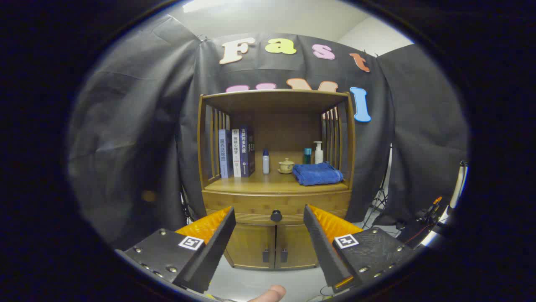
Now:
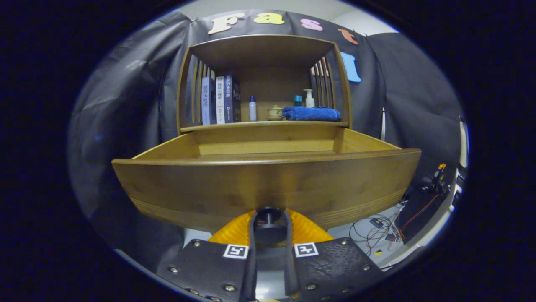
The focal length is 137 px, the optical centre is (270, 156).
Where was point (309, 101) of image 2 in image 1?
[318, 154]
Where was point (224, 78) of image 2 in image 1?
[239, 131]
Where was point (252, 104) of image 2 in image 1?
[265, 157]
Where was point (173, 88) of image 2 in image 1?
[191, 130]
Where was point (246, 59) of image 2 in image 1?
[260, 109]
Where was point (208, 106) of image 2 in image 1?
[225, 160]
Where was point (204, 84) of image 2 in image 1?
[221, 137]
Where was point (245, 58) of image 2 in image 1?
[258, 108]
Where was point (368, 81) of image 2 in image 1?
[378, 118]
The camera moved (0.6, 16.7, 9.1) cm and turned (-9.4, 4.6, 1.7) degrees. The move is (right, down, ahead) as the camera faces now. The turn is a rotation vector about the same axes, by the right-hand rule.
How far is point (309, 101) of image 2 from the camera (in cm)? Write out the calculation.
Match in image 1: (318, 154)
Lens distortion: too large to triangulate
Estimated depth ≈ 60.7 cm
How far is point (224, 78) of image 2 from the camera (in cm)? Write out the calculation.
Match in image 1: (239, 131)
Lens distortion: too large to triangulate
Estimated depth ≈ 47.8 cm
